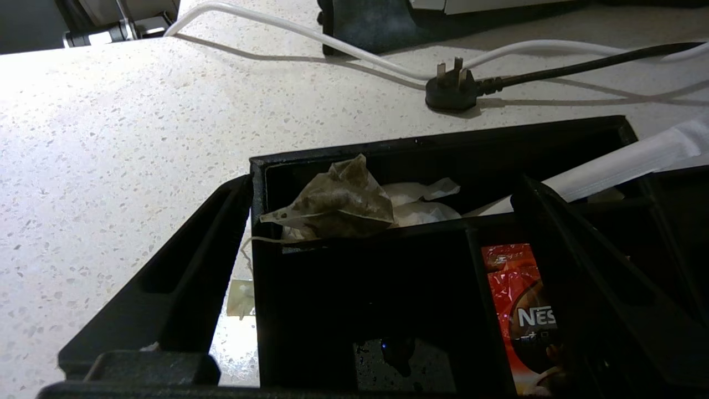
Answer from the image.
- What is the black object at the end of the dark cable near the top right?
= A power plug
- Give the depth of the tea bag at (332, 201) relative to the camera. (in cm)
= 12.2
- Need depth of pixel (296, 246) from the camera. (in cm)
= 13.1
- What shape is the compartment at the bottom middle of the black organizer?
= It looks roughly rectangular.
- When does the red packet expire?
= I can't tell its expiry date from this photo.
- Camera distance of pixel (155, 25) (cm)?
= 125.9
